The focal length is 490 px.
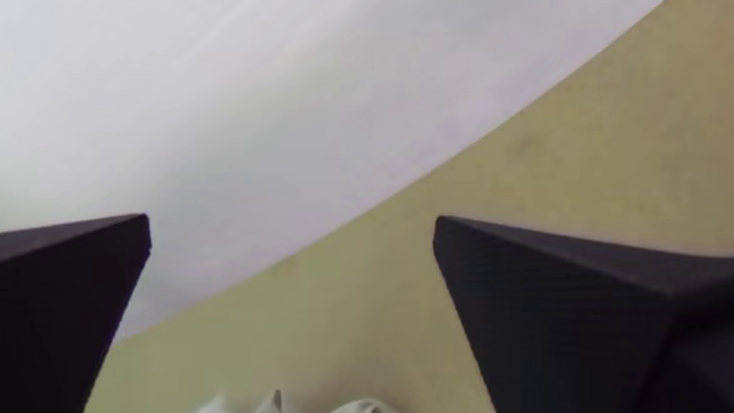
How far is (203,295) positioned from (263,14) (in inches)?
22.12

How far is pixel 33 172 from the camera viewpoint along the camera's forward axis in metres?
0.568

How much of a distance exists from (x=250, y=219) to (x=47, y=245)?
631mm

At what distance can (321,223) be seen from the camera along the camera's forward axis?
0.708m

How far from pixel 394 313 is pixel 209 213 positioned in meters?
0.340

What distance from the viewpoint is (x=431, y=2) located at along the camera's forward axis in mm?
460

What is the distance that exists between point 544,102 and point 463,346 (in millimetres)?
237

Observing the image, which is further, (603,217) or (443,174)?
(443,174)

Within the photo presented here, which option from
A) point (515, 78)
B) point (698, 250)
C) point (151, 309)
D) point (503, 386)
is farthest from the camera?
point (151, 309)

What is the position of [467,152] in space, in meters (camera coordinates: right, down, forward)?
(0.102, -0.051, 0.481)

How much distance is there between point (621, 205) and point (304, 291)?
34.1cm

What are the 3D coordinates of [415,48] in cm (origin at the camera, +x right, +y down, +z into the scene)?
(5.5, -16.7, 50.1)

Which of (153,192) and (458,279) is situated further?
(153,192)

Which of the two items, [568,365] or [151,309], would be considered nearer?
[568,365]

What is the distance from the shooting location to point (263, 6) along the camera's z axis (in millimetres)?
440

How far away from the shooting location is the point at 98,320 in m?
0.080

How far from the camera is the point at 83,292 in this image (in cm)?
7.5

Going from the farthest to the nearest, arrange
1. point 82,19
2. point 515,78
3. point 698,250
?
1. point 515,78
2. point 82,19
3. point 698,250

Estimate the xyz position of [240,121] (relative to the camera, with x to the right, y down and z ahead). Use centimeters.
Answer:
(-14.8, -9.8, 54.8)

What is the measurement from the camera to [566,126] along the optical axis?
416 millimetres

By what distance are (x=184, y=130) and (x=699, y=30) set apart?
1.868 ft

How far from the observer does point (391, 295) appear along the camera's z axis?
46.5cm

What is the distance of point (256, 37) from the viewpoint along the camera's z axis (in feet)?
1.526
